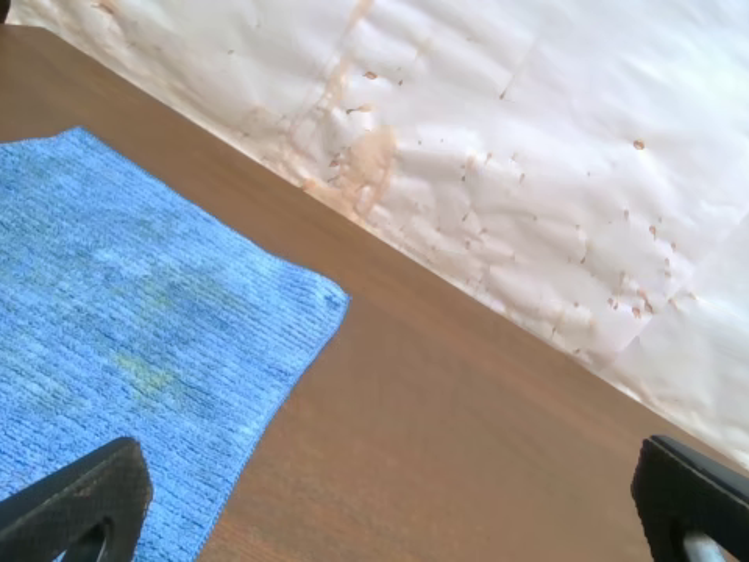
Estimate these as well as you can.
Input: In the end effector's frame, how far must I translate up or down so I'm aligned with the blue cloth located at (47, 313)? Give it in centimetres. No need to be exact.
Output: Down 7 centimeters.
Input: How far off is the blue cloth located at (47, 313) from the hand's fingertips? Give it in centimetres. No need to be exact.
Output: About 28 centimeters.
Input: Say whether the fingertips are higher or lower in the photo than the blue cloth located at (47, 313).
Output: Lower.
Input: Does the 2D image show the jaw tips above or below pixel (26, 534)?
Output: Above.
